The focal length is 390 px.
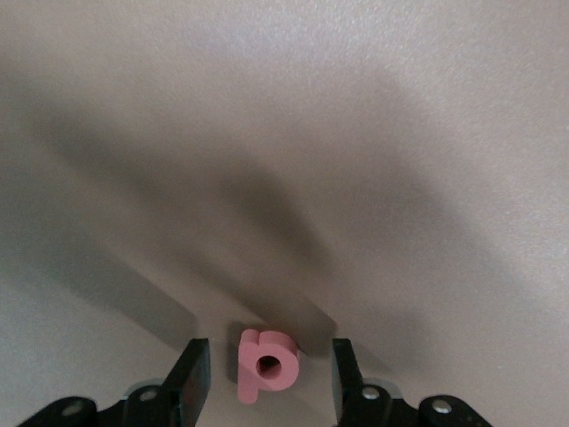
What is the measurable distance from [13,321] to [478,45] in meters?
0.205

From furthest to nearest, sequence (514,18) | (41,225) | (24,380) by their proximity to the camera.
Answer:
(24,380) > (41,225) > (514,18)

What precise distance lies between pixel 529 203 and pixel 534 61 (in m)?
0.047

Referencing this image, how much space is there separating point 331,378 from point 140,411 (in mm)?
83

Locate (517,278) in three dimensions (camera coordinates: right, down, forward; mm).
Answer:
(88, 24, 143)

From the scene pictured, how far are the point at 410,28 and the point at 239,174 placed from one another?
0.236ft

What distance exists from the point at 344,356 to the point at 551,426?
0.345ft

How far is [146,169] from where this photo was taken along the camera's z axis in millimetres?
138

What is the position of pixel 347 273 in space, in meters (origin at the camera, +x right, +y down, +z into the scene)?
(0.024, 0.023, 0.147)

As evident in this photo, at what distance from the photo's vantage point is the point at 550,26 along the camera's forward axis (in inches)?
4.48

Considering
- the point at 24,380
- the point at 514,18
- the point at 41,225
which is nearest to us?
the point at 514,18

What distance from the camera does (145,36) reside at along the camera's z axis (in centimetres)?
12.3

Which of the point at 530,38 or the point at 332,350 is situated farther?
the point at 332,350

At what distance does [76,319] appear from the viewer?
16.3 centimetres

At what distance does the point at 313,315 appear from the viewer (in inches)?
6.08

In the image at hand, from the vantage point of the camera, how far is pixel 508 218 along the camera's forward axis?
13.5 centimetres

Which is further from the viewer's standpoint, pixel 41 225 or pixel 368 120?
pixel 41 225

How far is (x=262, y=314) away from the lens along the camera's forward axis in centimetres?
15.6

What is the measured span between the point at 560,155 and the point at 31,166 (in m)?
0.184

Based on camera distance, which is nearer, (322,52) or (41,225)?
(322,52)

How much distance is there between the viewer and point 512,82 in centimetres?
12.0

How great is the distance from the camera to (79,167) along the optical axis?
14.0 centimetres

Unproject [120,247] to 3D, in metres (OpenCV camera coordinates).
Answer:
(-0.063, 0.013, 0.150)
